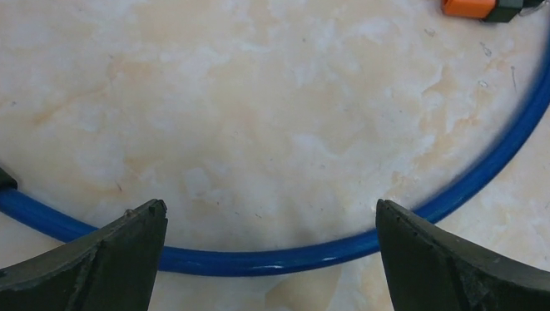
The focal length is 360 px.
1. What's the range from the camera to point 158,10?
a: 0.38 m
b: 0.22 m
b
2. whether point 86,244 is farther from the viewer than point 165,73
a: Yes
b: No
b
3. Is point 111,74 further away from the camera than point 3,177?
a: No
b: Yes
b
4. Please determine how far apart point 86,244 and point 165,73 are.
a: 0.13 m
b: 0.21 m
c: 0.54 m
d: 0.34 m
a
